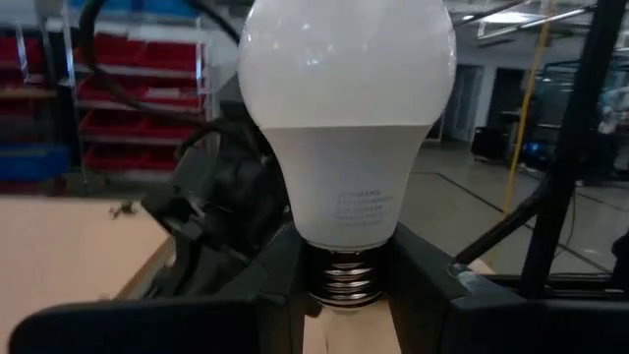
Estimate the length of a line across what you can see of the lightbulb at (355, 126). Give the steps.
Real span ≈ 4.2 cm
Opposite edges: (258, 126), (431, 126)
Span in pixels = 431 − 258 = 173 px
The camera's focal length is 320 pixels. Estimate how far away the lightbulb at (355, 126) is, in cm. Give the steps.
Distance from the camera = focal length × real span ÷ span in pixels = 320 × 4.2 ÷ 173 = 7.8 cm
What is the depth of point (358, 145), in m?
0.07
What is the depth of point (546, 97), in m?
4.69
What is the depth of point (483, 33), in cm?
503.8
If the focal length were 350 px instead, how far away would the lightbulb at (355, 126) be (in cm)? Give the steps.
Distance from the camera = focal length × real span ÷ span in pixels = 350 × 4.2 ÷ 173 = 8.5 cm
